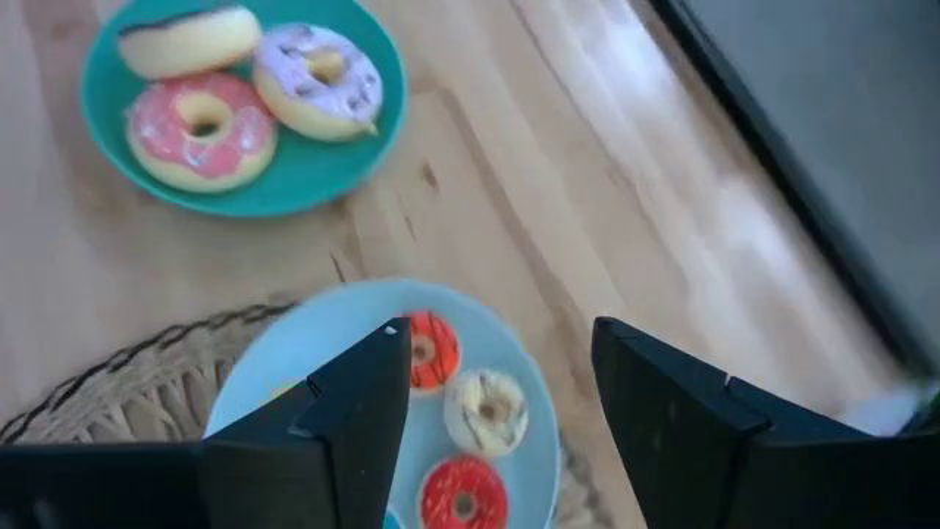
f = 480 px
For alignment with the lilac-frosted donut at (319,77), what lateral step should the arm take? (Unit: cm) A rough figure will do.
My estimate is 11 centimetres to the left.
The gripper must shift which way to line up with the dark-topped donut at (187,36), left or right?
Left, I think.
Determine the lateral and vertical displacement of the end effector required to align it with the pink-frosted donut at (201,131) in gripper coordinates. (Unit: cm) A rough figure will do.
Move the gripper 18 centimetres to the left and 3 centimetres up.
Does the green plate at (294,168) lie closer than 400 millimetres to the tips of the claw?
Yes
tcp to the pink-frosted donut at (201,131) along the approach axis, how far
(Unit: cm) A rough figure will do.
Approx. 21 centimetres.
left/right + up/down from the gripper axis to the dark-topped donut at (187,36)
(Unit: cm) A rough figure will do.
To line the gripper up with the dark-topped donut at (187,36) in its own frame, it should move 18 centimetres to the left and 8 centimetres up.
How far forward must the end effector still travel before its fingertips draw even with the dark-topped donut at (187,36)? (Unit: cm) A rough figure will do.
That'd be 21 centimetres.
